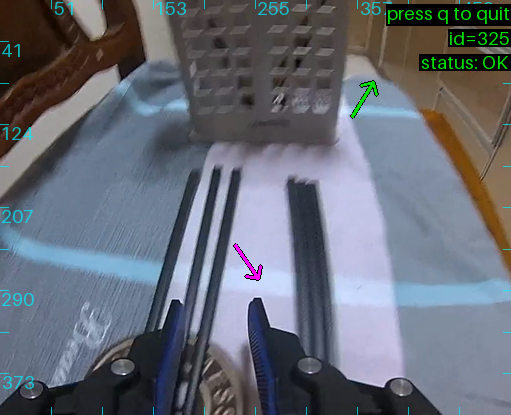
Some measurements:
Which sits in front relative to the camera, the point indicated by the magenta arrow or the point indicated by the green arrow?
point indicated by the magenta arrow
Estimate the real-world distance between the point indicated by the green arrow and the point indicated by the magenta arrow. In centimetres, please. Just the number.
30.5
